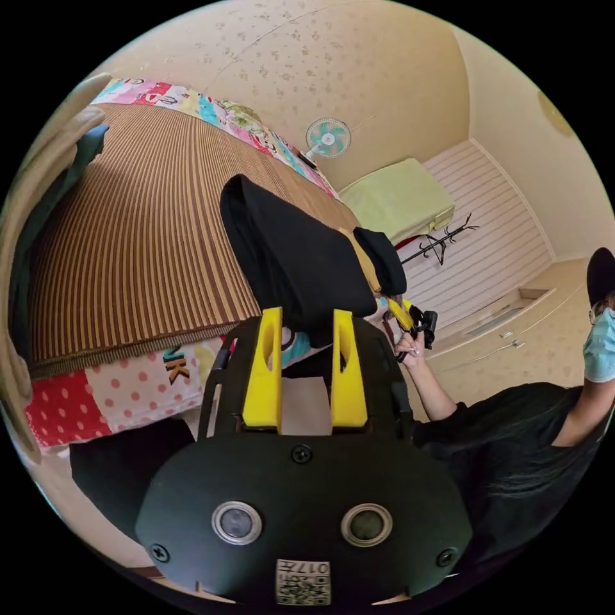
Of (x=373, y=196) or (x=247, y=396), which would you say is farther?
(x=373, y=196)

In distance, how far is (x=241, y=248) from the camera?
0.249 metres

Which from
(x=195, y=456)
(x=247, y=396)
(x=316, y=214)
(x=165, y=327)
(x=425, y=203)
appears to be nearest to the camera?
(x=195, y=456)

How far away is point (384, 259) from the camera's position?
2.540ft

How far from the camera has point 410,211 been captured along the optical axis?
5.522 feet

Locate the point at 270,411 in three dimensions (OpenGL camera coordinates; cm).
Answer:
(-1.6, -3.8, -6.3)

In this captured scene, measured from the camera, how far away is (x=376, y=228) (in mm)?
1852

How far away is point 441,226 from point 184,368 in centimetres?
266.7

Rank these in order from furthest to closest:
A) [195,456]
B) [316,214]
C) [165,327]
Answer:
[316,214] > [165,327] > [195,456]

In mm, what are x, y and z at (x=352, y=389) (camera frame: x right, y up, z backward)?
(17, -32, -72)

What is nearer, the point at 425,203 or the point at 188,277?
the point at 188,277

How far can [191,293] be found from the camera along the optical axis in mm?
180

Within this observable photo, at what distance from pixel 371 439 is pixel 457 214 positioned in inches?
110.85

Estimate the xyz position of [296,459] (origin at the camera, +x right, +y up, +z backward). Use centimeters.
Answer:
(-0.5, -4.6, -4.6)

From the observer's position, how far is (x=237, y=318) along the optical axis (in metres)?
0.215

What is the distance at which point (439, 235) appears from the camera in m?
1.833

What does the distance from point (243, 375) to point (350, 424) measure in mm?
50

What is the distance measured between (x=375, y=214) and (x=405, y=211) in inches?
13.98

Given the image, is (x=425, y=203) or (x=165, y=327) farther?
(x=425, y=203)

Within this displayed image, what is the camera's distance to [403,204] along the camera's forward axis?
170.3 centimetres

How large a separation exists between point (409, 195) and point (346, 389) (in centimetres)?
240.3

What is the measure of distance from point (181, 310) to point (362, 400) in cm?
19.0

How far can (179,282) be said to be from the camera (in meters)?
0.173
